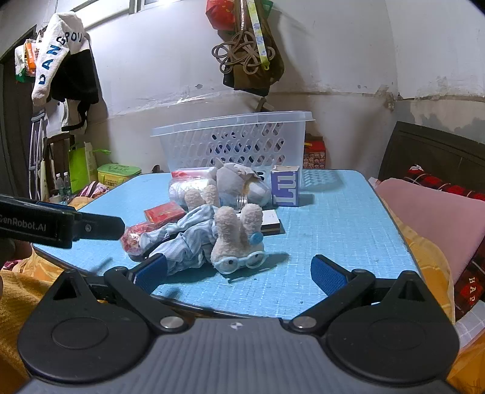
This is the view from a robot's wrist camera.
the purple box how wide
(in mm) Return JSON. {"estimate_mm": 38}
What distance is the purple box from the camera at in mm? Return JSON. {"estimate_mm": 300}
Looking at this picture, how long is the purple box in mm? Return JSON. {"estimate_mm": 54}
